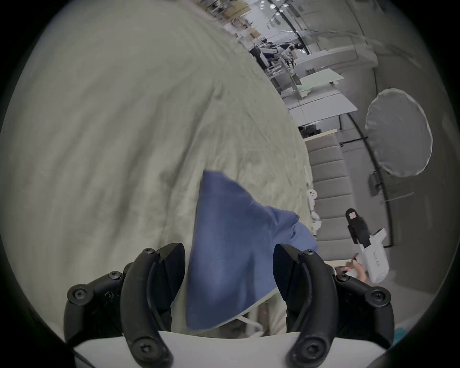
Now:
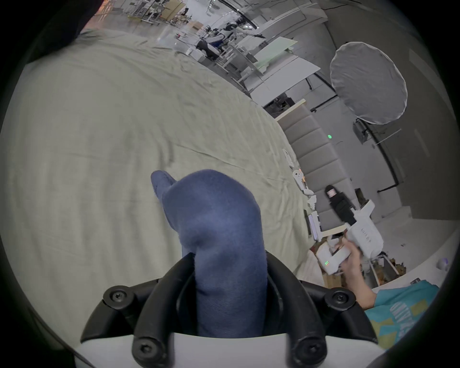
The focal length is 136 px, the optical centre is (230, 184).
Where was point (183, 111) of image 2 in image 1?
[239, 77]
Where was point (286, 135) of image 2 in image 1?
[309, 157]
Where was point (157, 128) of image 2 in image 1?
[216, 71]
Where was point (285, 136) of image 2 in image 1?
[308, 157]
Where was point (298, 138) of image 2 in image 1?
[319, 164]
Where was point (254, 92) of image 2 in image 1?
[288, 112]
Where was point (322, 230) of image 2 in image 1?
hidden
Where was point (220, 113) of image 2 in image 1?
[265, 101]
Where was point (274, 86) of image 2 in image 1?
[309, 113]
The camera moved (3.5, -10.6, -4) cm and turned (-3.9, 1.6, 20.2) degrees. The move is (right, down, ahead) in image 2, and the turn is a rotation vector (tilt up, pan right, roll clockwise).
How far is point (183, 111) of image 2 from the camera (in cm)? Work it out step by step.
Same point in image 1: (239, 77)
Lens distortion: too large to triangulate
Estimated depth ≈ 31.8 cm
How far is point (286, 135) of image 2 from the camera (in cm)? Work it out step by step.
Same point in image 1: (309, 157)
Lens distortion: too large to triangulate
Estimated depth ≈ 115.6 cm
